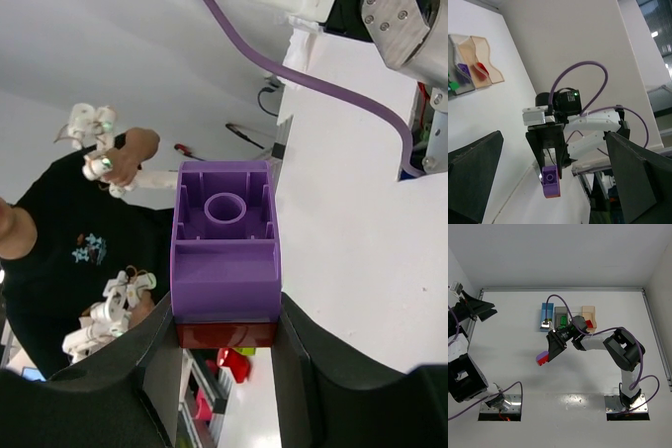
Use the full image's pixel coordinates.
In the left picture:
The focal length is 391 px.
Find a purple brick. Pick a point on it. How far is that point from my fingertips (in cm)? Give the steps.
Where the fingertips would meet: pixel (227, 298), depth ~ 14.9 cm
Purple brick: pixel (225, 242), depth ~ 11.3 cm
Ahead = object depth - fingertip depth = 11.3 - 14.9 = -3.6 cm
Right of the fingertips ~ 0.0 cm
Down from the fingertips ~ -2.1 cm
Straight-line distance = sqrt(ahead**2 + right**2 + down**2) = sqrt((-3.6)**2 + 0.0**2 + (-2.1)**2) = 4.2 cm
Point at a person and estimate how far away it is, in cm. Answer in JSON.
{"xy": [60, 257], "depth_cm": 98.5}
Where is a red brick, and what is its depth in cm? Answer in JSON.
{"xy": [225, 334], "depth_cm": 12.4}
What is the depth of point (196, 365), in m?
0.90
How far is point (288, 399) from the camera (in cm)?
10.0
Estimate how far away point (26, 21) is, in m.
1.40
